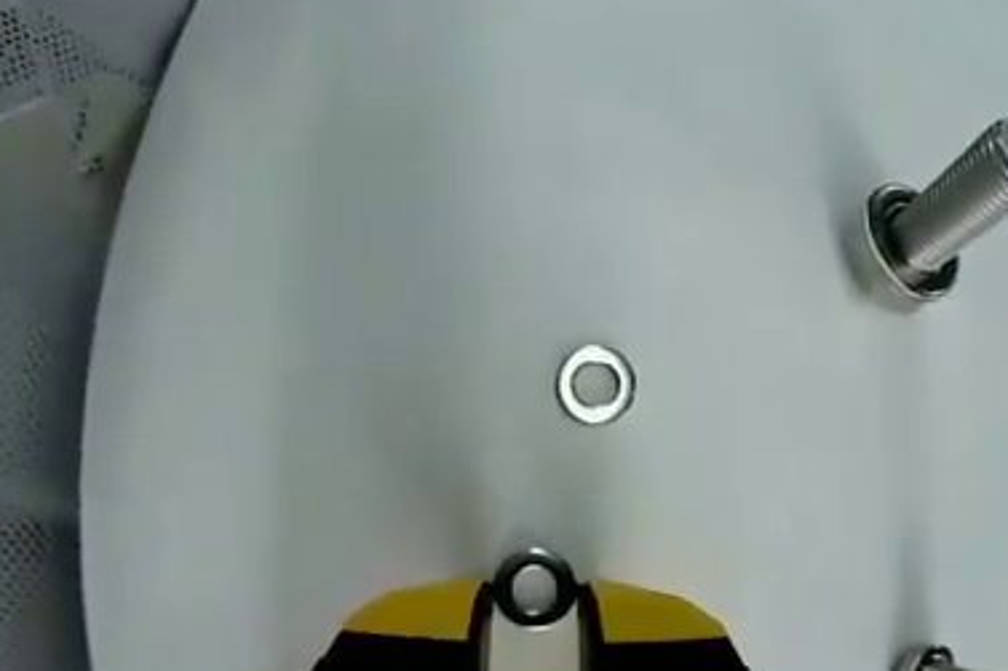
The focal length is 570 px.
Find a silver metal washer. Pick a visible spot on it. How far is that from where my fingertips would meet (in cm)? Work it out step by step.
Where the fingertips would meet: at (529, 594), depth: about 12.5 cm
Silver metal washer: at (594, 356), depth: about 13.7 cm
Forward = object depth - fingertip depth = 13.7 - 12.5 = 1.2 cm
Right of the fingertips: about 1.6 cm
Down from the fingertips: about -5.7 cm
Total distance = sqrt(forward^2 + right^2 + down^2) = sqrt(1.2^2 + 1.6^2 + (-5.7)^2) = 6.0 cm
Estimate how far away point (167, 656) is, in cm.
11.4
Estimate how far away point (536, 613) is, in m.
0.118
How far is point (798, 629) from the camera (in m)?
0.115
